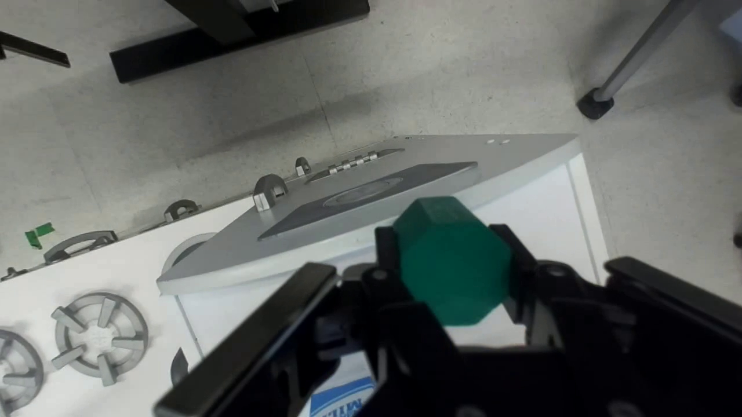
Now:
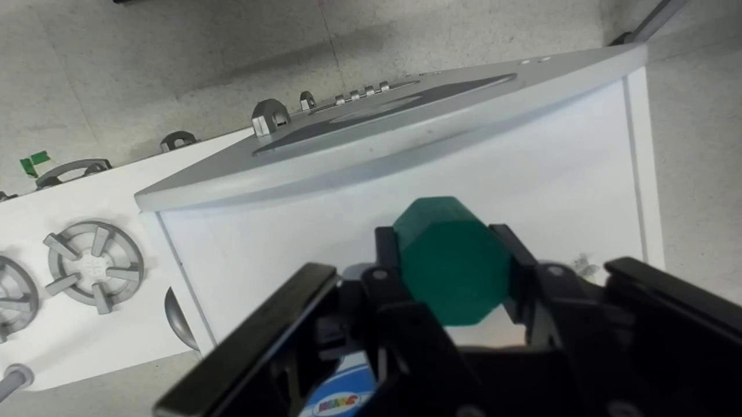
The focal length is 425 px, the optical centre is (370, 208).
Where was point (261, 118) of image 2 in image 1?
[261, 195]
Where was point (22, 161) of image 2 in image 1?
[27, 233]
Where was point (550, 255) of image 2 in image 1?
hidden
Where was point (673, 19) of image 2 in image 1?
[637, 74]
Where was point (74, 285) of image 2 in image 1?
[80, 357]
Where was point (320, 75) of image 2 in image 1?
[313, 139]
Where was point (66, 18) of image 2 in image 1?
[75, 98]
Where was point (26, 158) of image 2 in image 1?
[32, 230]
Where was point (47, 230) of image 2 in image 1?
[56, 304]
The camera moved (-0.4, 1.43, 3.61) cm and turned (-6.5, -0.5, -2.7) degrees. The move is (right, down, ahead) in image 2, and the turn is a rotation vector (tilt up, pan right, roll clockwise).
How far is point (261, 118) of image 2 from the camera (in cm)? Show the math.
Match in image 1: (261, 195)
Lens distortion: small
With the camera's turn undone = (261, 195) rotated by (6.5, 0.5, 2.7) degrees = (266, 141)
Shift in y = 141 − 118 = 23 px
Pixels from centre = 141 − 208 = -67 px
Depth = (focal length × move down − pixels from centre × move ahead) ÷ shift = (425 × 1.43 − (-67) × 3.61) ÷ 23 = (607.75 − (-241.87)) ÷ 23 = 849.62 ÷ 23 = 36.9 cm
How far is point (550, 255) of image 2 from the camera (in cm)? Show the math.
Match in image 1: hidden, so can't triangulate
Depth by eye ≈ 22.9 cm
